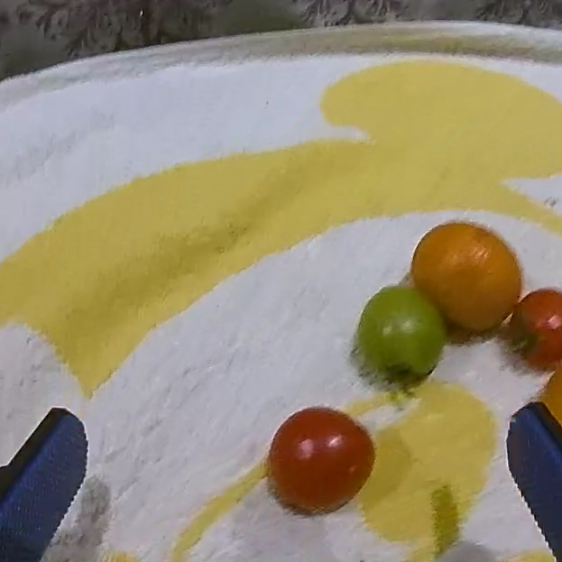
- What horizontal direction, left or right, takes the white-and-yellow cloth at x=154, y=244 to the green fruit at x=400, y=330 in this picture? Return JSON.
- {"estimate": "right"}
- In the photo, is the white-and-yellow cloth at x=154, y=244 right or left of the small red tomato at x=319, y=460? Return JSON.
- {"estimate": "left"}
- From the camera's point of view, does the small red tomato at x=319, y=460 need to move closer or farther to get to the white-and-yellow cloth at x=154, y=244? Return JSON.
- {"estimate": "farther"}
